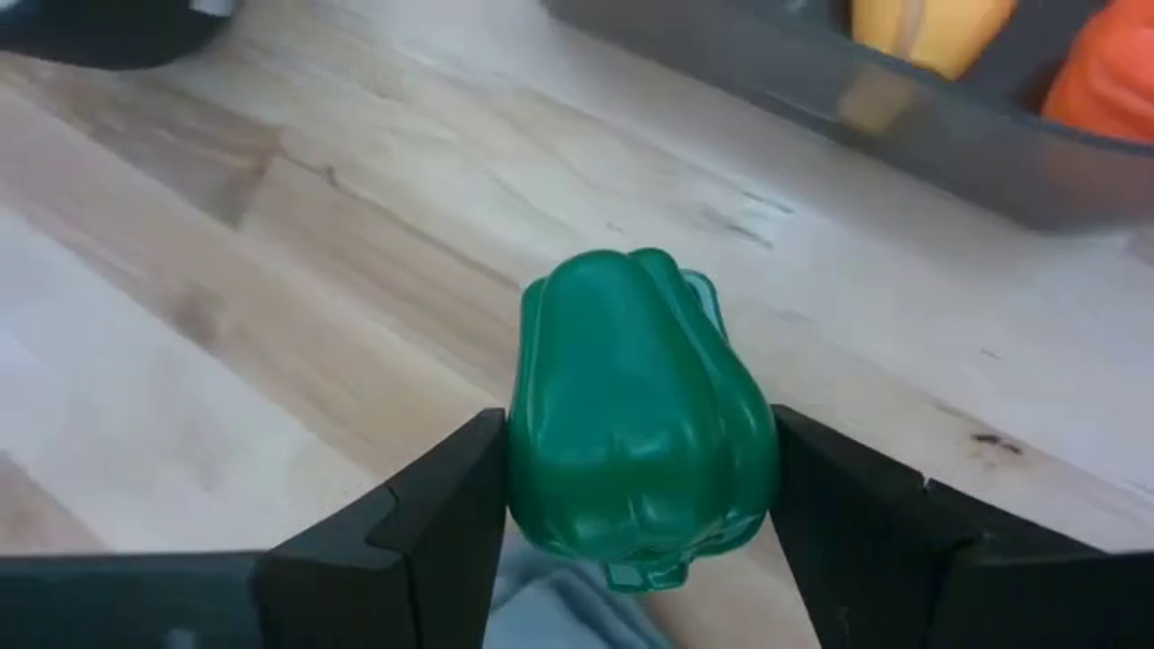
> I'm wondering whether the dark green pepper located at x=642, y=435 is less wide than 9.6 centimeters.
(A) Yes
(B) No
A
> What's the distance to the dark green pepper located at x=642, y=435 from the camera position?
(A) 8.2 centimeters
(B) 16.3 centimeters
A
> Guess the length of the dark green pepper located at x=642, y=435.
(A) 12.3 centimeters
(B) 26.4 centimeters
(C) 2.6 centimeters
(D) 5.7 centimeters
D
